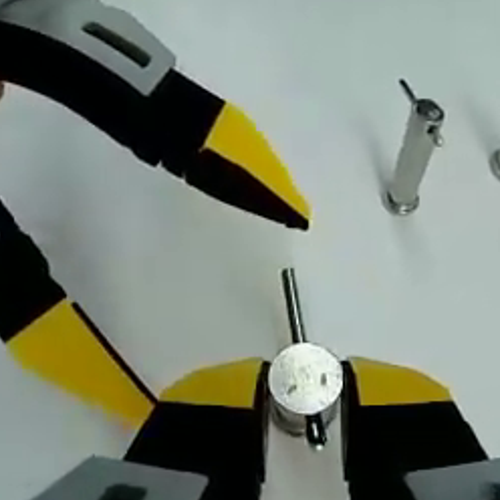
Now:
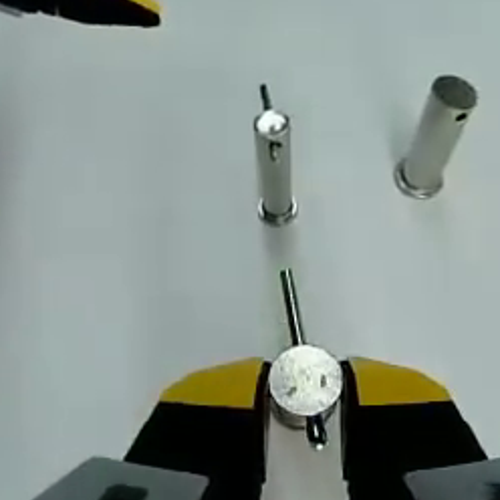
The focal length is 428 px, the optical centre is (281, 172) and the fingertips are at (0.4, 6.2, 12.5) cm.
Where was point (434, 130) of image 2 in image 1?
out of view
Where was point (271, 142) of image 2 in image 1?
[424, 125]
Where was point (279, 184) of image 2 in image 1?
[409, 173]
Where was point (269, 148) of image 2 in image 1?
[420, 131]
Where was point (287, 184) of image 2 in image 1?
[416, 173]
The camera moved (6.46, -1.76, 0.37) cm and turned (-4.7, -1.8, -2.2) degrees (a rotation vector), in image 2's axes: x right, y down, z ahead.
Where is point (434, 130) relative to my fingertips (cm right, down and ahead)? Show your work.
In image 1: out of view, so can't triangulate
Estimated depth ≈ 16.9 cm
Right of the camera ≈ 6.3 cm
Down from the camera ≈ -1.7 cm
Offset = (right, down, depth) − fingertips = (6.3, -1.7, 16.9) − (0.4, 6.2, 12.5) = (5.9, -7.9, 4.4) cm
Between the fingers? no
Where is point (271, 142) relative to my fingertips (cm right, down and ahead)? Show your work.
In image 1: (424, 125)
Lens distortion: small
Without the rotation = (424, 125) rotated by (4.7, 1.8, 2.2) degrees = (443, 94)
Shift in x = 443 − 271 = 172 px
Pixels from centre = 443 − 281 = 162 px
Depth = (focal length × move right − pixels from centre × move ahead) / shift = (428 × 6.46 − 162 × 0.37) / 172 = (2764.88 − 59.94) / 172 = 2704.94 / 172 = 15.7 cm
Right of the camera = (x − centre x) × depth / focal length = (271 − 281) × 15.7 / 428 = -0.4 cm
Down from the camera = (y − centre y) × depth / focal length = (142 − 172) × 15.7 / 428 = -1.1 cm
Offset = (right, down, depth) − fingertips = (-0.4, -1.1, 15.7) − (0.4, 6.2, 12.5) = (-0.8, -7.3, 3.2) cm
Between the fingers? no
